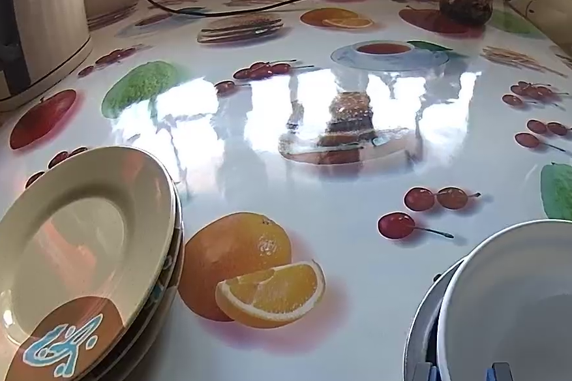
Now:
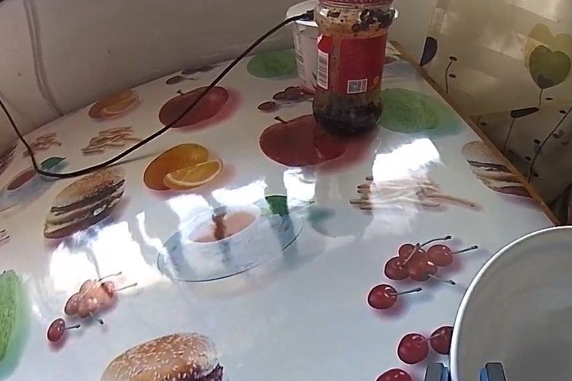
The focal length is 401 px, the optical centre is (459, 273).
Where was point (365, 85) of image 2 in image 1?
out of view
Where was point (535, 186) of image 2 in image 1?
out of view
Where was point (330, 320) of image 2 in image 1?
[478, 103]
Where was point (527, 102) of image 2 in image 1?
out of view
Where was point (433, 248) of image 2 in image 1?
[540, 87]
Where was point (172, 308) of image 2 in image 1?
[350, 80]
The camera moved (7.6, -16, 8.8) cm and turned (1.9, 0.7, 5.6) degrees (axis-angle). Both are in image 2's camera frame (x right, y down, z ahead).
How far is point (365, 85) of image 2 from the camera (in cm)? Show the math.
In image 1: out of view, so can't triangulate
Depth by eye: about 30.5 cm
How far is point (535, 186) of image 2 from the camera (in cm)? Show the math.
In image 1: out of view, so can't triangulate
Depth by eye: about 49.2 cm
